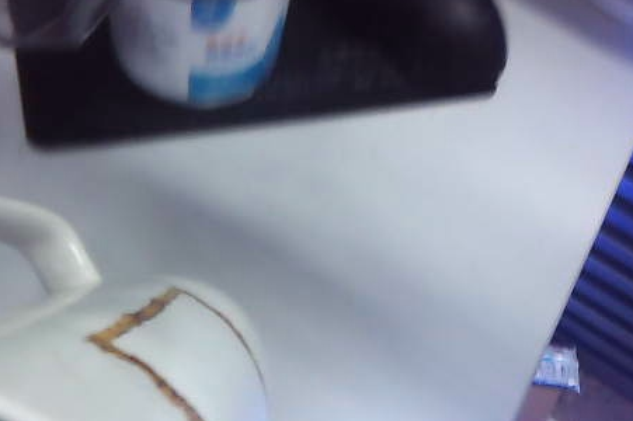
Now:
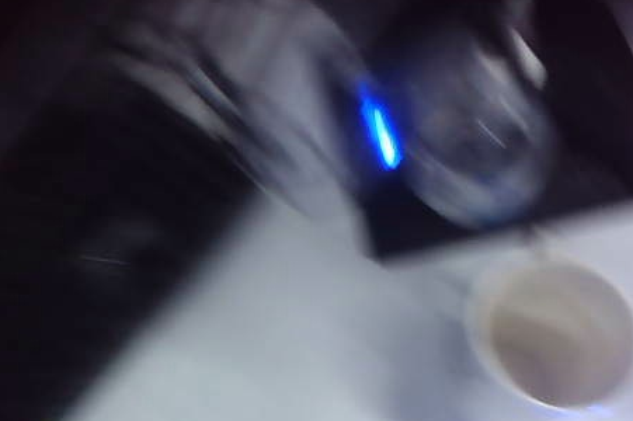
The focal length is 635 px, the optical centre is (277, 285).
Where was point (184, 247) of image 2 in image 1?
out of view
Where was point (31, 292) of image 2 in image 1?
out of view
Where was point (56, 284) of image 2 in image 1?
out of view
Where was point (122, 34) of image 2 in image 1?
out of view
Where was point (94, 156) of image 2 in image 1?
out of view
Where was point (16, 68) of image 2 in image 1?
out of view
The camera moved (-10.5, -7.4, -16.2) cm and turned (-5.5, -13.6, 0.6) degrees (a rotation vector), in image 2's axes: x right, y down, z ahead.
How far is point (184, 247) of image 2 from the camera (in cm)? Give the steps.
Same point in image 1: out of view, so can't triangulate
Depth by eye ≈ 44.3 cm
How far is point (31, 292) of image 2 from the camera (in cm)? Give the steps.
Same point in image 1: out of view, so can't triangulate
Depth by eye ≈ 42.6 cm
